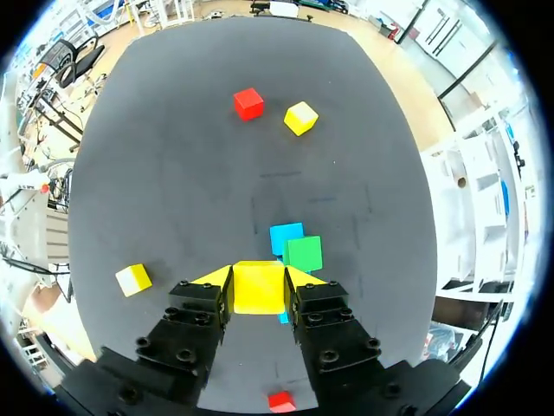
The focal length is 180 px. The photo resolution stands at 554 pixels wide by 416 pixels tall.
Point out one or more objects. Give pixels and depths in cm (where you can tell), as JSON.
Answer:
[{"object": "blue cubes", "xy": [286, 236]}, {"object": "green cubes", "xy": [304, 253], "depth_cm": 15.0}, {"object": "yellow cube", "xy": [258, 287], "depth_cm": 9.4}]

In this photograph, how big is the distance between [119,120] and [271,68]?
28.5cm

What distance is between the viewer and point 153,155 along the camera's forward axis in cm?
21.2

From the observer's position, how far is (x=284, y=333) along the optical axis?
0.609 ft

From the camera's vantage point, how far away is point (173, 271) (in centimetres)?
18.8

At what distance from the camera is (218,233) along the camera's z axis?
0.666 feet

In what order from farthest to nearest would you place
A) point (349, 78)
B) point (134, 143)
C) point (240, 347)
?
point (349, 78) → point (134, 143) → point (240, 347)

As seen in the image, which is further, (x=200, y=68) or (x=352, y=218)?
(x=200, y=68)

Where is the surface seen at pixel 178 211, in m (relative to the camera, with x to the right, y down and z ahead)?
(-0.103, 0.011, 0.203)

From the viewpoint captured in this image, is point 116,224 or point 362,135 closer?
point 116,224

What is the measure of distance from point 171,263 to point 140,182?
11.5 centimetres

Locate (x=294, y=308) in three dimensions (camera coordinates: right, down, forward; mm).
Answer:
(14, 48, 73)

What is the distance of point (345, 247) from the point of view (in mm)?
215

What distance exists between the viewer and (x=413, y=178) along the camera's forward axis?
25.2cm

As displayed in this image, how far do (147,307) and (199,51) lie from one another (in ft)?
1.485

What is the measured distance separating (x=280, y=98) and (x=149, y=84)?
0.244 metres

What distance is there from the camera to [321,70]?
0.910 ft

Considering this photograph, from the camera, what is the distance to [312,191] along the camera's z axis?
22.5 centimetres
